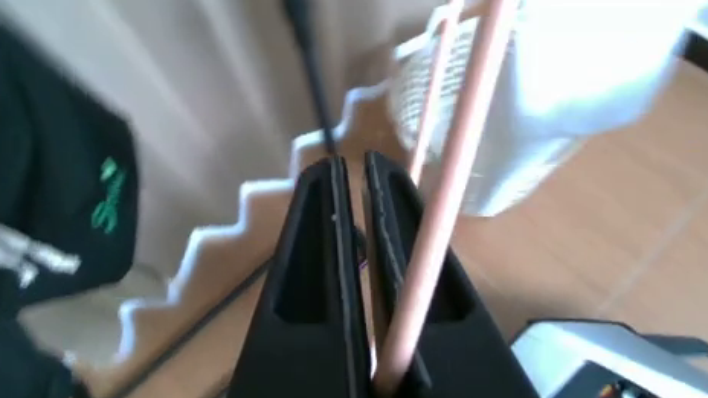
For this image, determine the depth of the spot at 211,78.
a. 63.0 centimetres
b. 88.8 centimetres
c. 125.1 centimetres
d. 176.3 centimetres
b
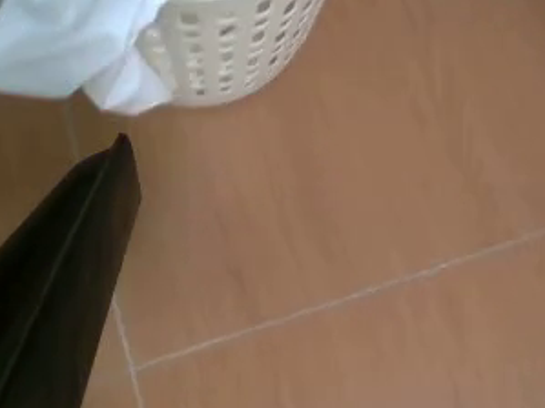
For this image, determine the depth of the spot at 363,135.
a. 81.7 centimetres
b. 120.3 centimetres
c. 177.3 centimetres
a
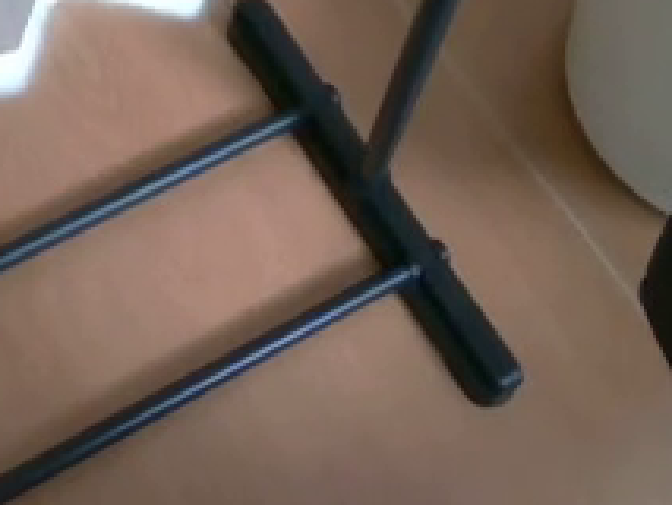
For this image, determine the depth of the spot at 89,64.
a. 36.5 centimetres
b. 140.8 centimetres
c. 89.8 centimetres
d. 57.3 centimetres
c
